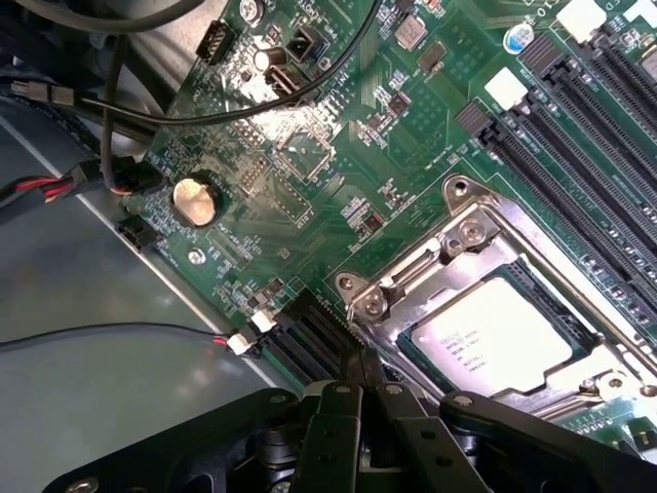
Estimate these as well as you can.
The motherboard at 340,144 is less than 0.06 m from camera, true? No.
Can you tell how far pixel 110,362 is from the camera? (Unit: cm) It's about 15.1 cm away.
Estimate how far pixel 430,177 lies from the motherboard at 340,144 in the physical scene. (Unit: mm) That's roughly 33 mm.
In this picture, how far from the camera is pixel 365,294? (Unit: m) 0.156 m, roughly.
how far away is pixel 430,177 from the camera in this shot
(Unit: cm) I'd estimate 13.4 cm.
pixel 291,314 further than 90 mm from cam Yes.
